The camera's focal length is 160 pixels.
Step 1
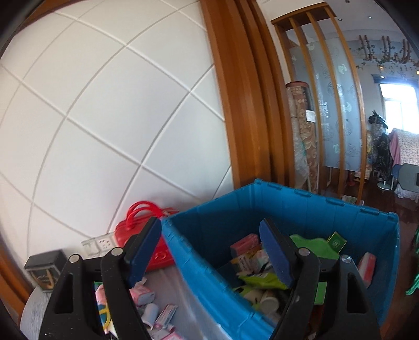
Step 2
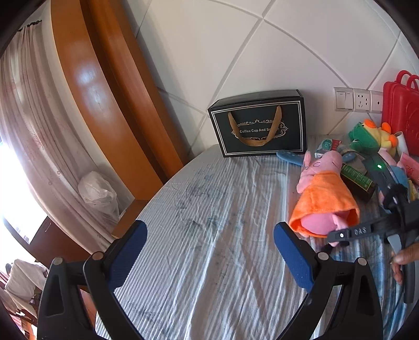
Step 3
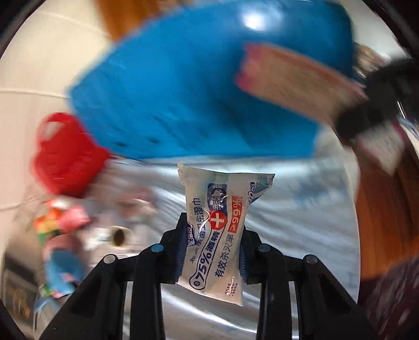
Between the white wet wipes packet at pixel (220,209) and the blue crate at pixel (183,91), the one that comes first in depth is the white wet wipes packet.
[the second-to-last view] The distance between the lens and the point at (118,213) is one hundred nine centimetres.
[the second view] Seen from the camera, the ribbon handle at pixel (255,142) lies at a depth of forty-six centimetres.
